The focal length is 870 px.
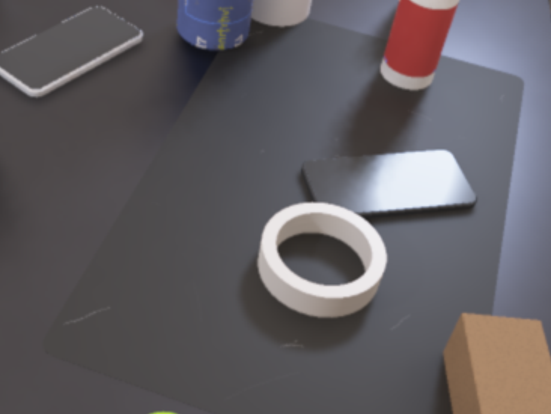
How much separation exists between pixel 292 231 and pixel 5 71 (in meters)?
0.316

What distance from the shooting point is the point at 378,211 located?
736 millimetres

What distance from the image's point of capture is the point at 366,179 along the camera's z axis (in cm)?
76.0

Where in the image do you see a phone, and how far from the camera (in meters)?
(65, 50), 0.830 meters

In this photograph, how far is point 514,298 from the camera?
70.0 centimetres

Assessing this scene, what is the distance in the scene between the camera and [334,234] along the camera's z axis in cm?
71.6

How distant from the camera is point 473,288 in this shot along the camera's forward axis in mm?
701

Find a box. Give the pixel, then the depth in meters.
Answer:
(508,407), 0.568 meters

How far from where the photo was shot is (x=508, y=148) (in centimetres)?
83.2

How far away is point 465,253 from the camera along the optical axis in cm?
72.7

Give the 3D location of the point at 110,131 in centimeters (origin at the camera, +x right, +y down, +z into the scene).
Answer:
(-14.8, -6.8, 77.0)

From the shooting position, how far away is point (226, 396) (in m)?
0.599

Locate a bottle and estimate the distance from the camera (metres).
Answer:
(425,11), 0.812 metres

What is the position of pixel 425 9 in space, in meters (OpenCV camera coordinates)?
(0.139, -0.184, 0.811)
